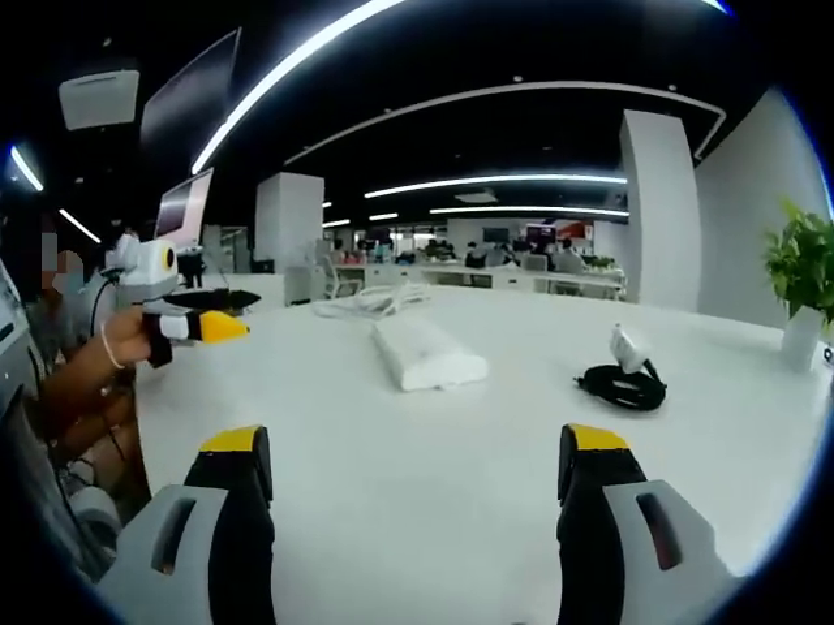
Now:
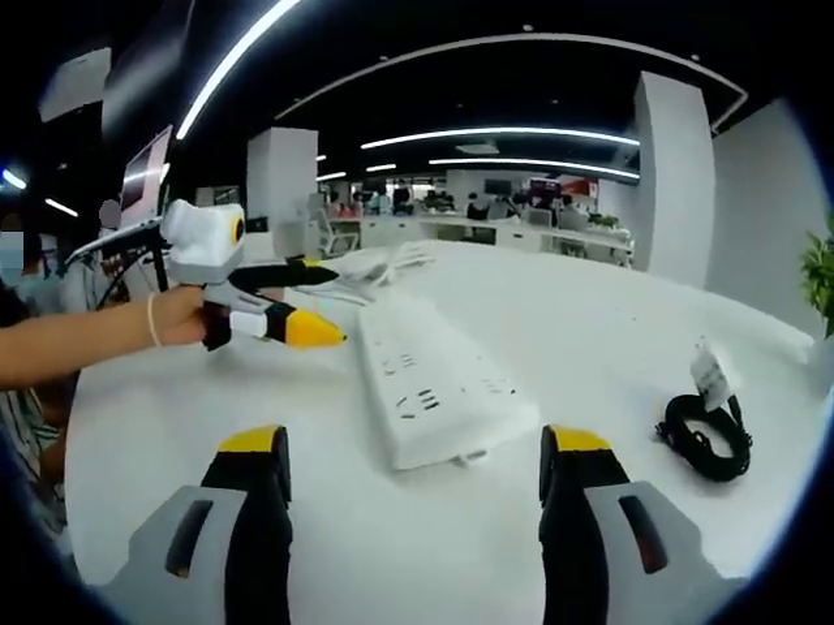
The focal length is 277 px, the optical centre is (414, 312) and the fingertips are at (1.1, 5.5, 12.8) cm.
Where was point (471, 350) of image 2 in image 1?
[463, 358]
